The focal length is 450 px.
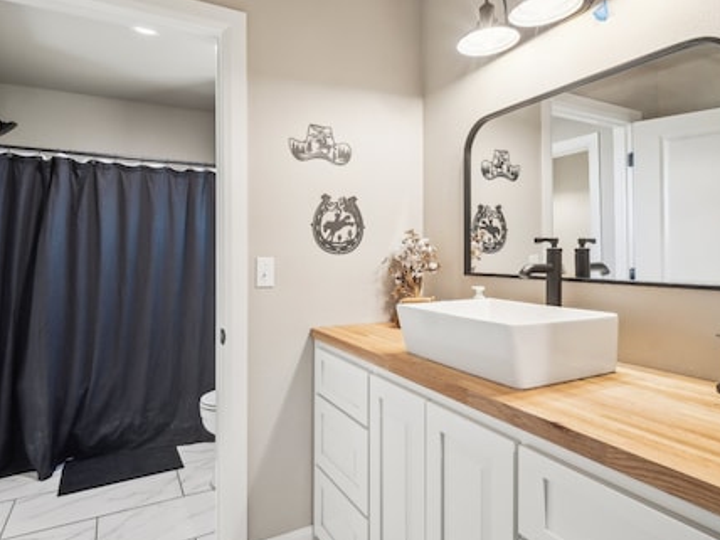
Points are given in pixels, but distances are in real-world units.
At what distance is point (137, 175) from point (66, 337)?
1108 mm

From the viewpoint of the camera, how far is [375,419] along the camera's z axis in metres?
1.41

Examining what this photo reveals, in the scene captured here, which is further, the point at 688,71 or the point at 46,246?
the point at 46,246

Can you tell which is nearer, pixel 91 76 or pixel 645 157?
pixel 645 157

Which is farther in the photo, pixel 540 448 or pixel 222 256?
pixel 222 256

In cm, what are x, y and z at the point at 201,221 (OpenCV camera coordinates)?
(-113, -35, 321)

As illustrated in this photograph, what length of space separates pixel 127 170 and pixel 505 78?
245cm

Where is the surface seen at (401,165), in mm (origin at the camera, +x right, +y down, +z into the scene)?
(192, -486, 2070)

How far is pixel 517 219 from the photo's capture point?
1697 millimetres

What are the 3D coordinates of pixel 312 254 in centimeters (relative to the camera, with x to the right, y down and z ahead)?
(-20, -7, 187)

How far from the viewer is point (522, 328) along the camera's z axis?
3.28ft

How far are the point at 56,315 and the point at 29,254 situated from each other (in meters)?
0.39

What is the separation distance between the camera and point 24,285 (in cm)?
265

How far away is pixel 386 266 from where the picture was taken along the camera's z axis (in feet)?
6.68

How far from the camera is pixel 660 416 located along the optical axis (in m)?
0.86

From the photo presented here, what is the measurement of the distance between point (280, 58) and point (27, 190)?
189 cm

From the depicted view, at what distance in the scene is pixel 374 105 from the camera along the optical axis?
1993 millimetres

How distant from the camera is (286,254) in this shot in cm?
182

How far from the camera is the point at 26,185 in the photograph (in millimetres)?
2642

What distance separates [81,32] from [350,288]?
6.26ft

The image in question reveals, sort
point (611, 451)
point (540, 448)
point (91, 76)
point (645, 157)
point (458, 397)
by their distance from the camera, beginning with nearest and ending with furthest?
point (611, 451) → point (540, 448) → point (458, 397) → point (645, 157) → point (91, 76)

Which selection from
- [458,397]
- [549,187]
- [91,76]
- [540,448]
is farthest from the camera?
[91,76]

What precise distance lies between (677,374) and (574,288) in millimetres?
375
